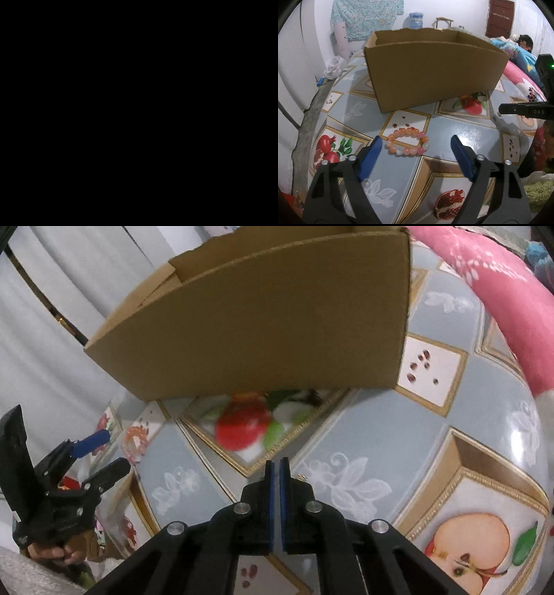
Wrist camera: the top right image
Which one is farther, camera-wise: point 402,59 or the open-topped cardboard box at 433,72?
the open-topped cardboard box at 433,72
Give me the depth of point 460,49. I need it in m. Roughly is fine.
0.12 m
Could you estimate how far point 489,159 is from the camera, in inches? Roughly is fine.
5 in
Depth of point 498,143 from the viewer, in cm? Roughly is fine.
14 cm
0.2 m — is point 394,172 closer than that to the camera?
yes
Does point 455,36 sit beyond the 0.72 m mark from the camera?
no
